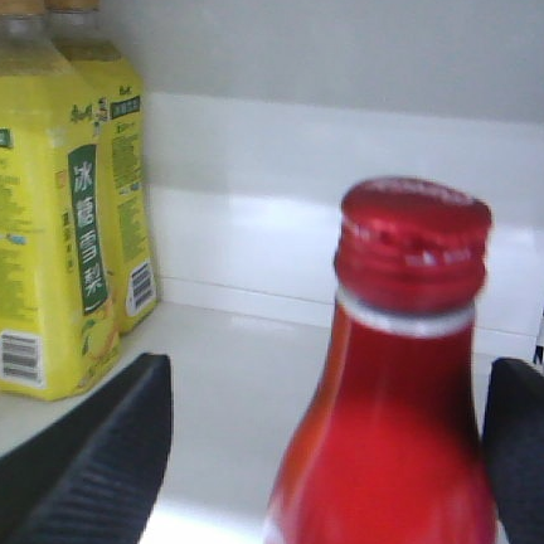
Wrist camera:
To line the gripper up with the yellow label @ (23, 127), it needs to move 14.1cm to the left.
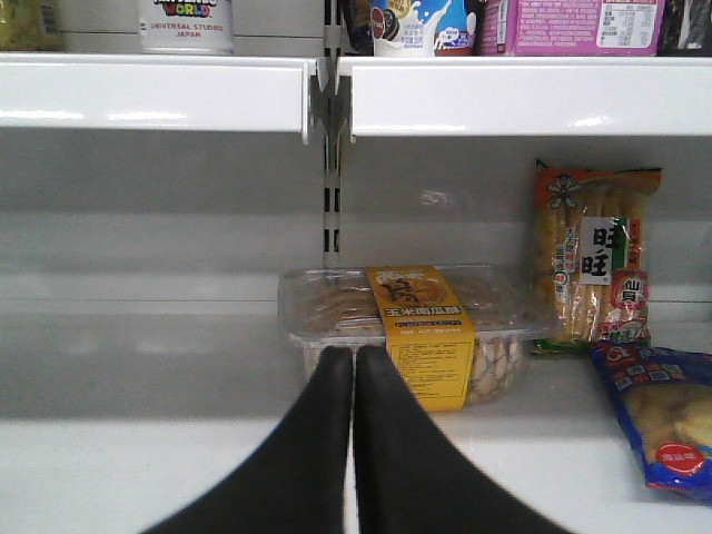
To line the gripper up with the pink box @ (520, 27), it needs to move 9.3cm to the right.
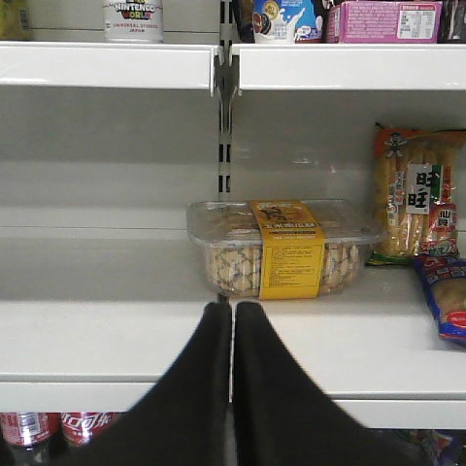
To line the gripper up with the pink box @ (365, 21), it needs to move 11.6cm to the right.
